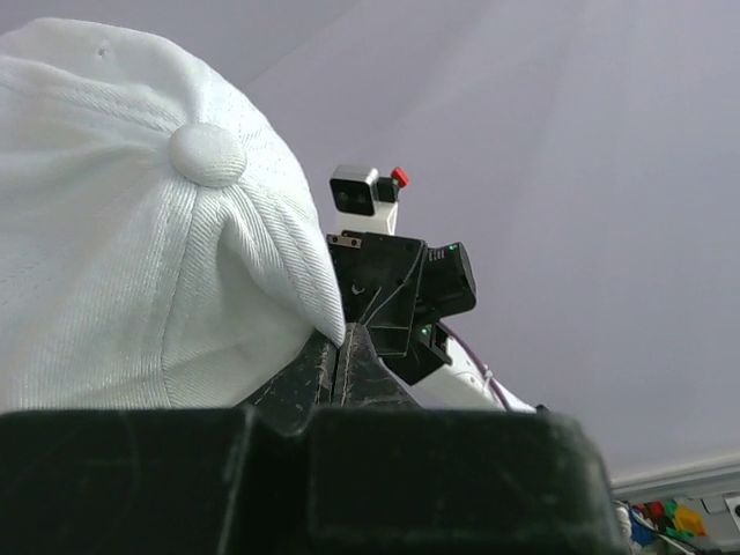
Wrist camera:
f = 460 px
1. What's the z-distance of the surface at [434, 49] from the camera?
814 mm
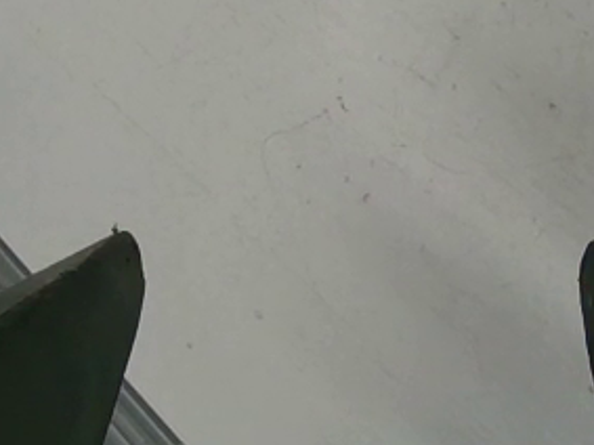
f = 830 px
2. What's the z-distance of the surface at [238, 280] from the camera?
319 mm
